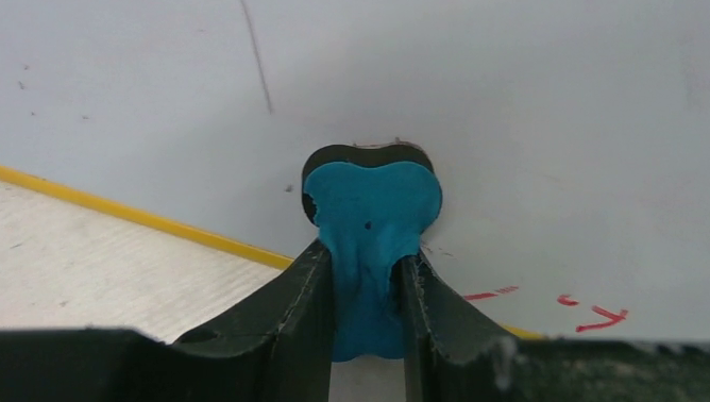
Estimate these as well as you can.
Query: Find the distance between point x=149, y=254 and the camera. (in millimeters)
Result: 166 mm
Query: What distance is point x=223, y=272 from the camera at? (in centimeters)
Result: 17 cm
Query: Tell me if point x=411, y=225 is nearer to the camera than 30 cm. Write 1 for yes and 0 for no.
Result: 1
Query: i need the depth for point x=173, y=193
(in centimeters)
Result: 17 cm
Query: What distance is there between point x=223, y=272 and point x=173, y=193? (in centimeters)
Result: 3 cm
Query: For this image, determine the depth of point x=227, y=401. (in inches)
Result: 2 in
